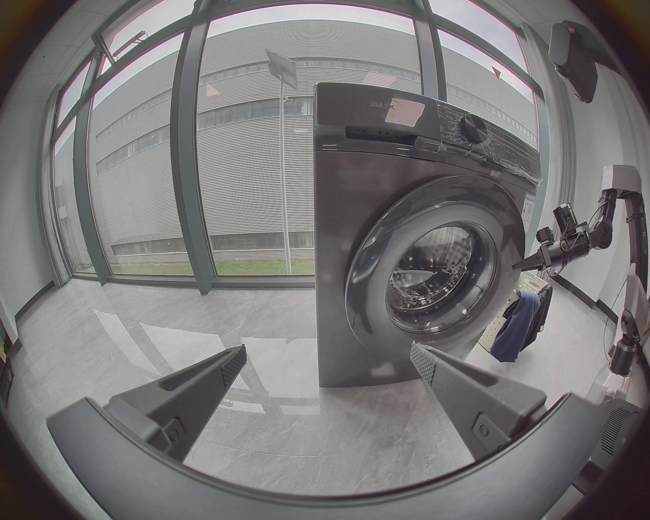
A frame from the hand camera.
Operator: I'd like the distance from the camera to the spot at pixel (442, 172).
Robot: 26.1 cm.
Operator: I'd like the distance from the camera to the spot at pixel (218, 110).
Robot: 74.2 cm.
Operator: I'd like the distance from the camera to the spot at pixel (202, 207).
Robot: 98.0 cm.
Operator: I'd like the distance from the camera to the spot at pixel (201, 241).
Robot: 101.8 cm.
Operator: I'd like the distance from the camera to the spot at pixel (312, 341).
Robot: 76.6 cm.
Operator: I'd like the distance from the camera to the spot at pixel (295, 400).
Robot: 51.2 cm.
